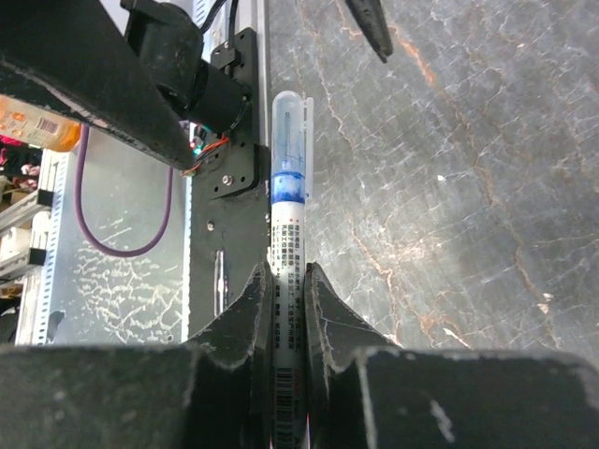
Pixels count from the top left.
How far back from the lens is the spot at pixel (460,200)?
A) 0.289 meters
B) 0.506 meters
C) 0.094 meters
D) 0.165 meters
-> A) 0.289 meters
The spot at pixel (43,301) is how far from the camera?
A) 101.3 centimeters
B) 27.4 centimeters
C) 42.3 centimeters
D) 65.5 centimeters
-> D) 65.5 centimeters
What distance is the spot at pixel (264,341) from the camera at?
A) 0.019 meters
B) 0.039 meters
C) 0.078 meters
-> C) 0.078 meters
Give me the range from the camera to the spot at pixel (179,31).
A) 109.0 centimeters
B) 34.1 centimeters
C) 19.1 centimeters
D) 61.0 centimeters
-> B) 34.1 centimeters
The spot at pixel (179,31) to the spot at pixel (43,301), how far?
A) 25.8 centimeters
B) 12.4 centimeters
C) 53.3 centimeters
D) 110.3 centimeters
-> C) 53.3 centimeters
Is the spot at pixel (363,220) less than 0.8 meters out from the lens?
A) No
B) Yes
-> B) Yes
